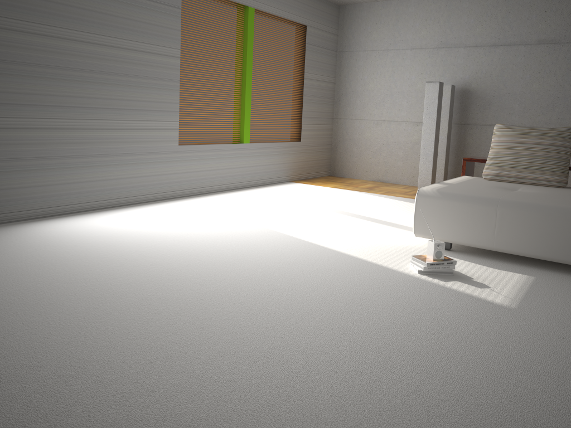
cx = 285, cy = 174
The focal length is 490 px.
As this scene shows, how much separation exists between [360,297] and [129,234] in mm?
2220

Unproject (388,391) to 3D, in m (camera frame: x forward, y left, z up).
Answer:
(2.01, -0.42, -0.88)

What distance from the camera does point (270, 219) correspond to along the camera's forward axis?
17.1 ft

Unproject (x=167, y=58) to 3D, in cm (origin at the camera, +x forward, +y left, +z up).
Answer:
(584, 140, 138)

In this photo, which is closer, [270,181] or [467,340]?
[467,340]

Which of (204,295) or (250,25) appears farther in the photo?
(250,25)

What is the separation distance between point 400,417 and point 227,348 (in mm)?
854

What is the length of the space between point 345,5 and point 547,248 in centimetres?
640

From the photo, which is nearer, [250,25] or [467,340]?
[467,340]

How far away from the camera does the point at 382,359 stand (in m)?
2.27

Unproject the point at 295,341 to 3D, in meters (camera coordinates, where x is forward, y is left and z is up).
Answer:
(2.41, -0.05, -0.82)

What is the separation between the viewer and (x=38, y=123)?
15.2ft

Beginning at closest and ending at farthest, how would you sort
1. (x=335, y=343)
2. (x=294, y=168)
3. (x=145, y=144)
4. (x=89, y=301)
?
(x=335, y=343) → (x=89, y=301) → (x=145, y=144) → (x=294, y=168)

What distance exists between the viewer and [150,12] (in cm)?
556

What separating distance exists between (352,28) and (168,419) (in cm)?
813

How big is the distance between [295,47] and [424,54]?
2138 mm

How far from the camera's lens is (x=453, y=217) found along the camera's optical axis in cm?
414

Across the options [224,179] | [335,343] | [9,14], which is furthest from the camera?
[224,179]

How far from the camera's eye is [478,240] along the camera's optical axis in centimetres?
404

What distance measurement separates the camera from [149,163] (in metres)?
5.78

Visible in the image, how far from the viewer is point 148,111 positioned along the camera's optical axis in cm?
568

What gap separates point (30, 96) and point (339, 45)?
5.86 meters

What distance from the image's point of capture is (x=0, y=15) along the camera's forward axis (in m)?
4.27
